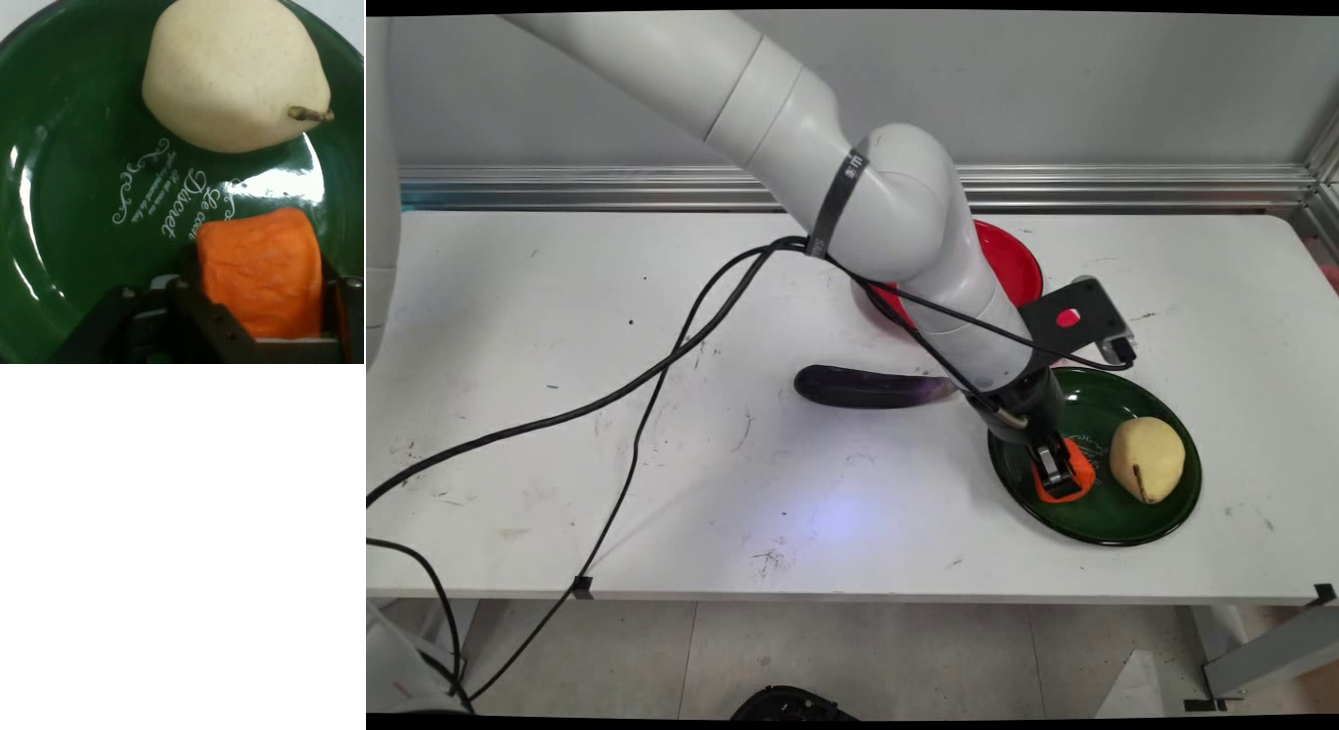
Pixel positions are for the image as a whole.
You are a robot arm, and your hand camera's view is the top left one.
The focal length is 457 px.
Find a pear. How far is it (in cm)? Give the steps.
Position in the image: (231, 72)
Edge pixels: (143, 77), (325, 77)
Apparent size = 325 - 143 = 182 px
Real size ≈ 8.4 cm
Depth = focal length × real size / apparent size = 457 × 8.4 / 182 = 21.1 cm
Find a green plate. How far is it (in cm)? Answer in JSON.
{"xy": [49, 227], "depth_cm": 22.6}
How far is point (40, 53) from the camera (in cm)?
22.5
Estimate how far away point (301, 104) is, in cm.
20.2
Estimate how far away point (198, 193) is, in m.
0.24
